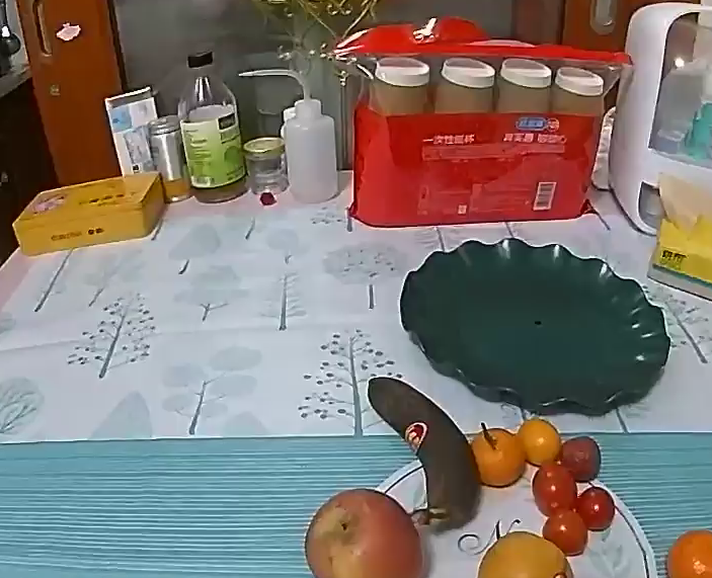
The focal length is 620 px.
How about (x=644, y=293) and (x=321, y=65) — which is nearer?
(x=644, y=293)

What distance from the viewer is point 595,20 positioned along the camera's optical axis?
2.541 feet

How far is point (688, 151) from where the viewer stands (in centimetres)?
67.5

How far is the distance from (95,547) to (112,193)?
505 millimetres

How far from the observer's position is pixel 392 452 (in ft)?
1.433

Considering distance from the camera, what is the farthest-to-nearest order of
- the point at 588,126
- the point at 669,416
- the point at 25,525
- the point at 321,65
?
the point at 321,65, the point at 588,126, the point at 669,416, the point at 25,525

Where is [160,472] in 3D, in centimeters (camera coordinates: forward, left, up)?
(42.7, 14.5, -12.9)

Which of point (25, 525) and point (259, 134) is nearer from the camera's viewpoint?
point (25, 525)

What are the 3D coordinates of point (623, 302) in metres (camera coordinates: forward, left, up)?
(0.568, -0.257, -0.002)

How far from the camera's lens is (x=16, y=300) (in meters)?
0.652

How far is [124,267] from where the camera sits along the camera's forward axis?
683 mm

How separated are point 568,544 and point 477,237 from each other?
41.9 centimetres

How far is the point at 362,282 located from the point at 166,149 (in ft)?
1.158

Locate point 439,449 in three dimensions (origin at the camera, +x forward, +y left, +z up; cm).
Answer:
(39.6, -5.5, -10.5)

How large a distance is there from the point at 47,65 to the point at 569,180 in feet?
2.365

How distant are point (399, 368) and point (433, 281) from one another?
0.366 ft

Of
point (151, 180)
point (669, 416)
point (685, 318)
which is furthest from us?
point (151, 180)

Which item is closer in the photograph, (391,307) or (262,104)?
(391,307)

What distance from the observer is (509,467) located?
0.394 meters

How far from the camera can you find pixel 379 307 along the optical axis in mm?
590

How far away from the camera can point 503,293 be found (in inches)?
23.44

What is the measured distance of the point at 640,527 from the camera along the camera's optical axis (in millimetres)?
371

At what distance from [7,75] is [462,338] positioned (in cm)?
223.4
